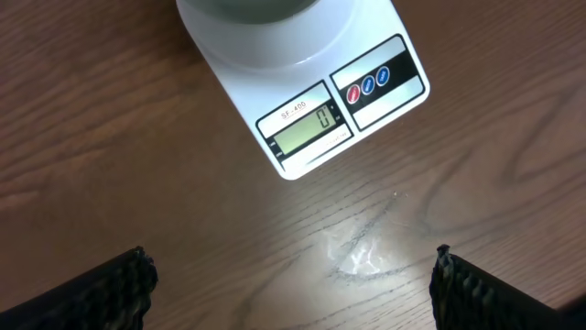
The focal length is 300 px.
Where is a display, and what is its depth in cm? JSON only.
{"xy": [318, 122], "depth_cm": 25.3}
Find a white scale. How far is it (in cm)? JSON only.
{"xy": [318, 69], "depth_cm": 24.3}
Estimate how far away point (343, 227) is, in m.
0.286
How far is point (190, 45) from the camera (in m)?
0.258
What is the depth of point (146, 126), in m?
0.266
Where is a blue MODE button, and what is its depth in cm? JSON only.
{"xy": [383, 73], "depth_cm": 24.8}
